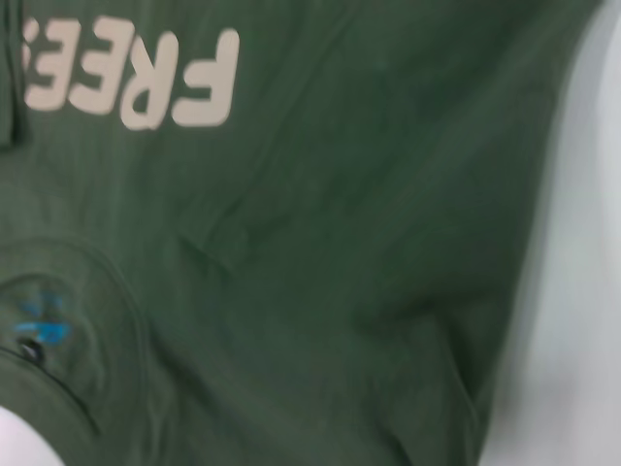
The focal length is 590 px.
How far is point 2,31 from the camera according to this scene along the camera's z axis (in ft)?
1.194

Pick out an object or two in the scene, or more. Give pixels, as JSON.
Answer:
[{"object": "table", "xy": [582, 292]}, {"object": "shirt", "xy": [340, 244]}]

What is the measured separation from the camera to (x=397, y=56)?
26.2cm
